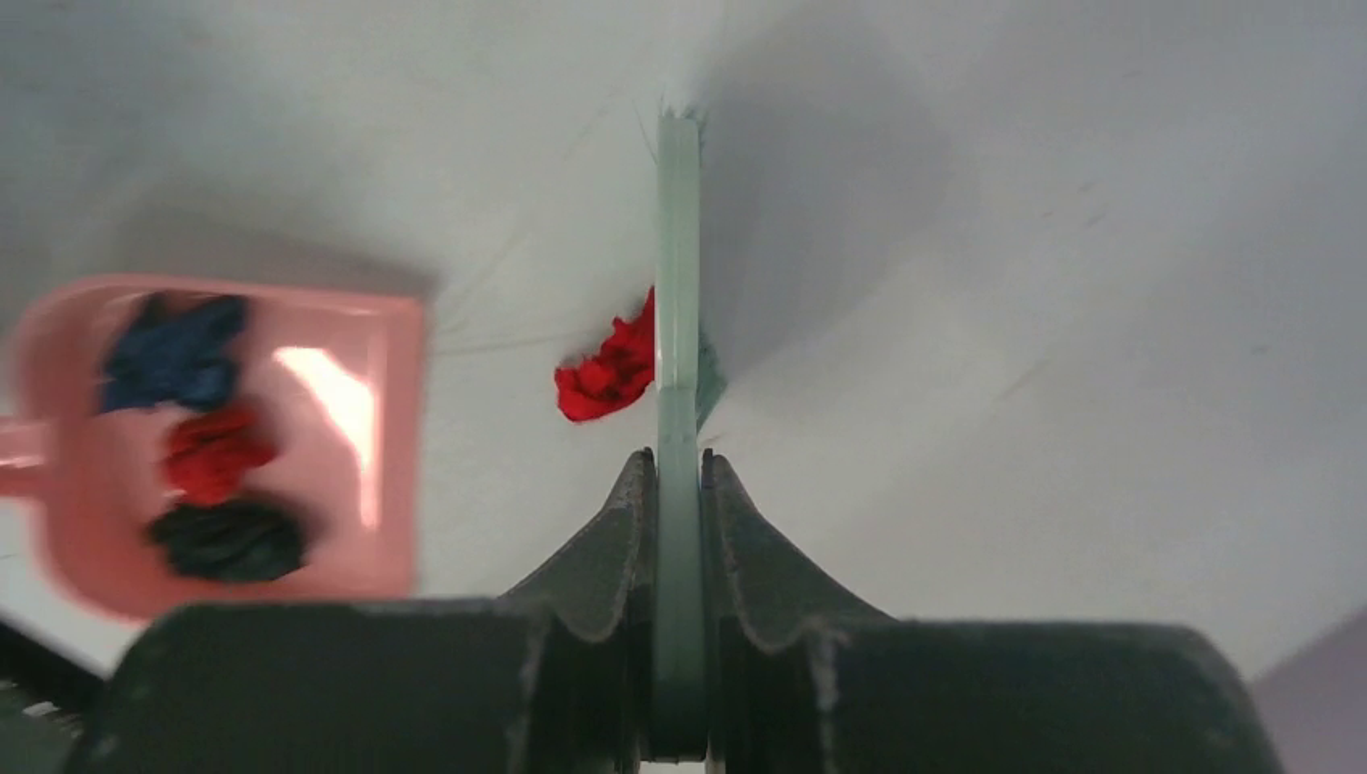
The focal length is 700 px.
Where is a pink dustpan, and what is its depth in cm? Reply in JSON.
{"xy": [329, 345], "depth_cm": 26.6}
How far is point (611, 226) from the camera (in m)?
0.26
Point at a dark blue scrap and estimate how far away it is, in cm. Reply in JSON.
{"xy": [168, 366], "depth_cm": 24.7}
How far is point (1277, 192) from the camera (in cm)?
28.3
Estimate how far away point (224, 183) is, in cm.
24.2
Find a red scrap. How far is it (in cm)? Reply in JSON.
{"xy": [605, 382], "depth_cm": 26.9}
